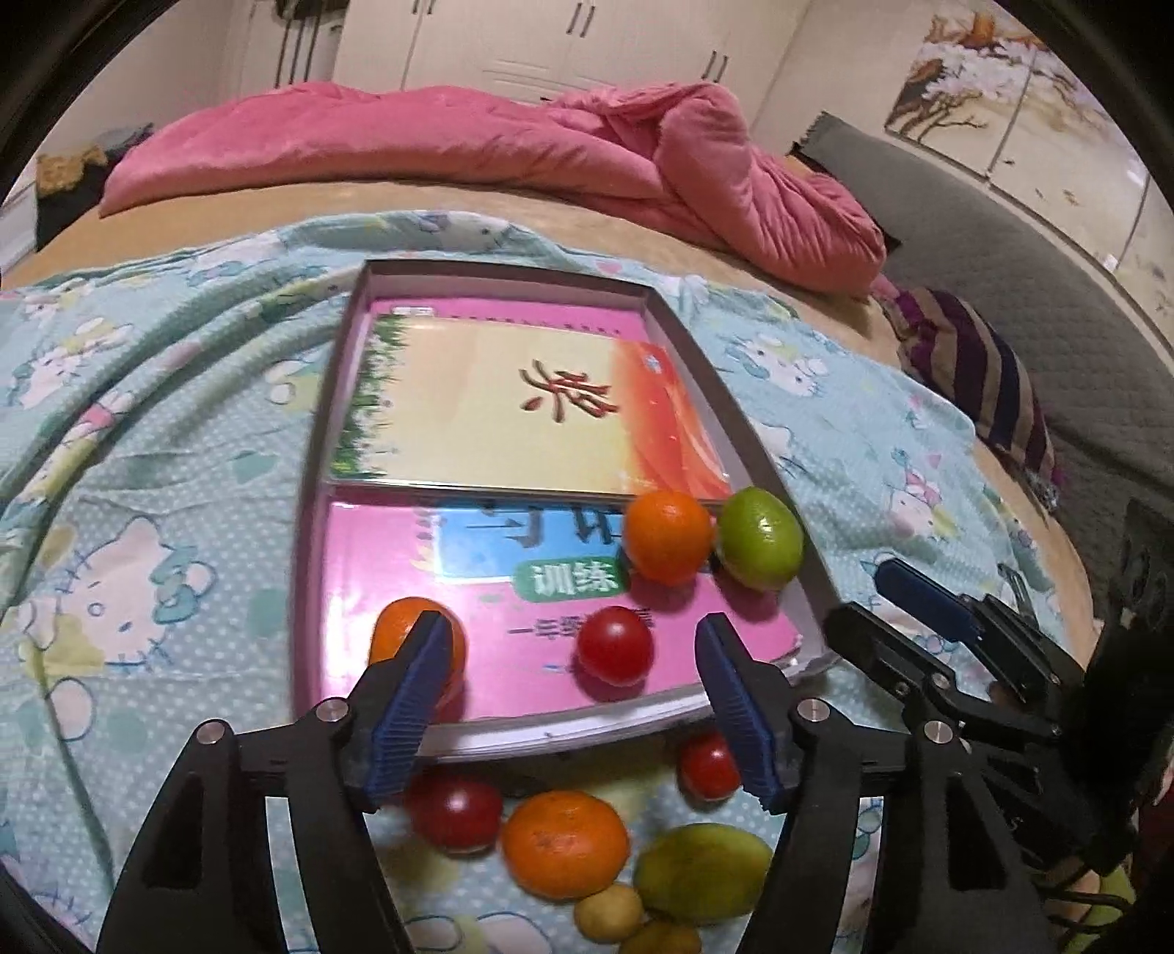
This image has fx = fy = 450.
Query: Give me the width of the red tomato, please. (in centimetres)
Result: To grasp the red tomato, the gripper must open about 3.0 cm.
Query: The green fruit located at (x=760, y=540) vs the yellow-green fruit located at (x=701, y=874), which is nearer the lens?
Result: In the depth comparison of the green fruit located at (x=760, y=540) and the yellow-green fruit located at (x=701, y=874), the closer one is the yellow-green fruit.
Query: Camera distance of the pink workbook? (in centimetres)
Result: The pink workbook lies at roughly 16.7 cm from the camera.
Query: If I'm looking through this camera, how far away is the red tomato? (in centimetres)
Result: Relative to the camera, the red tomato sits at a depth of 15.4 cm.
